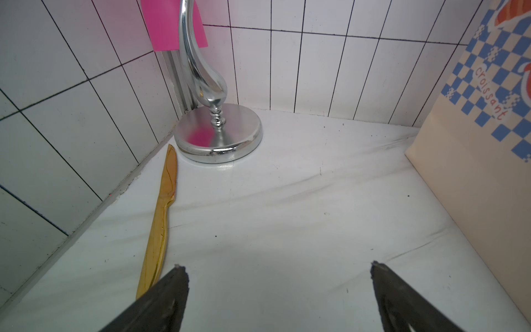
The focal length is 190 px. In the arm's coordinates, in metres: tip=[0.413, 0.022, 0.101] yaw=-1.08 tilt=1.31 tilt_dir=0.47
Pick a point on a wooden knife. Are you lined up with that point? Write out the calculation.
Wooden knife: pixel (155, 250)
Where the gripper would land if lowered vertically: (268, 315)
Gap right in the picture ≈ -0.111 m
Gap up in the picture ≈ 0.047 m
Picture right, in the arm's axes = (cos(yaw), sin(yaw)) = (cos(-1.08), sin(-1.08)) = (0.471, -0.882)
Picture up, in the arm's axes = (-sin(yaw), cos(yaw)) = (0.882, 0.471)
Move = gap right × picture right + gap up × picture up = -0.111 × (0.471, -0.882) + 0.047 × (0.882, 0.471) = (-0.011, 0.120) m
Goal = tip + move = (0.413, 0.022) + (-0.011, 0.120) = (0.402, 0.142) m
Length of the move = √((-0.011)² + 0.120²) = 0.121 m
Lined up (within 0.02 m)? 0.121 ≥ 0.02, so no
